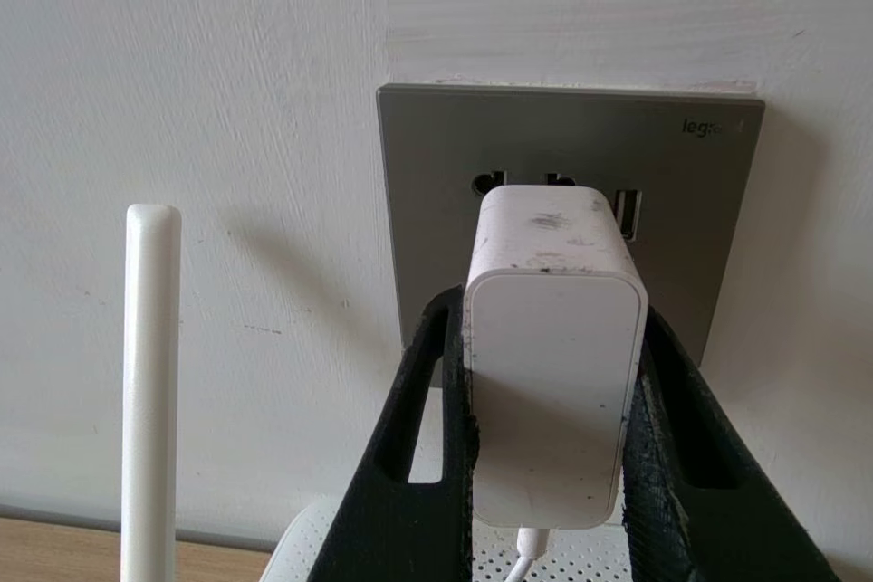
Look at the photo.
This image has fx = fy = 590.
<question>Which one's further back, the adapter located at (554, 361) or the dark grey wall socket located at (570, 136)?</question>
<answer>Out of the adapter located at (554, 361) and the dark grey wall socket located at (570, 136), the one further from the camera is the dark grey wall socket.</answer>
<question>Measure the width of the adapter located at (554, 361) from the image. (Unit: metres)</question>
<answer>Measured across, the adapter located at (554, 361) comes to 0.029 metres.</answer>
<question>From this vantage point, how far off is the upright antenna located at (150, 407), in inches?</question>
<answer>In camera coordinates, the upright antenna located at (150, 407) has a depth of 6.1 inches.</answer>
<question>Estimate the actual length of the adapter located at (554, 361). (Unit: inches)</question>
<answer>The real-world length of the adapter located at (554, 361) comes to approximately 2.8 inches.</answer>
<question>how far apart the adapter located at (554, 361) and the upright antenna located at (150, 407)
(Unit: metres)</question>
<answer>Measured point to point, the adapter located at (554, 361) and the upright antenna located at (150, 407) are 0.116 metres apart.</answer>
